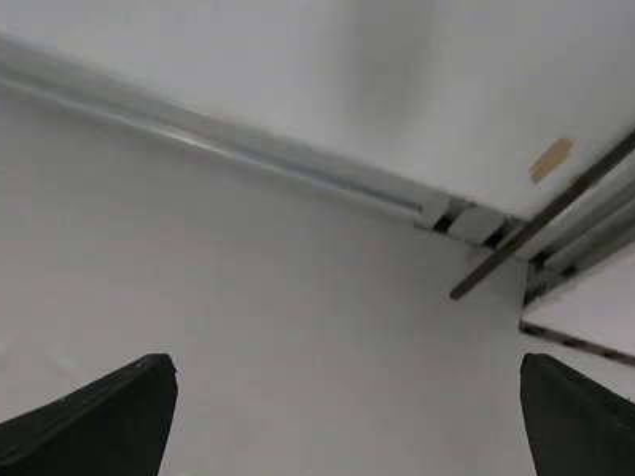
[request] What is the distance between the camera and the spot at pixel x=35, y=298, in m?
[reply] It's roughly 0.358 meters from the lens.
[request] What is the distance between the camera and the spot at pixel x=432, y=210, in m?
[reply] It's roughly 0.331 meters from the lens.
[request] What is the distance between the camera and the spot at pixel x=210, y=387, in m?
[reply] It's roughly 0.350 meters from the lens.
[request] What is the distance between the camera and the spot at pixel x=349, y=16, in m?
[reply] It's roughly 0.203 meters from the lens.
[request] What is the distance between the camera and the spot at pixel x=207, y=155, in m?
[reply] It's roughly 0.409 meters from the lens.
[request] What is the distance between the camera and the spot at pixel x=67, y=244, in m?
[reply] It's roughly 0.374 meters from the lens.
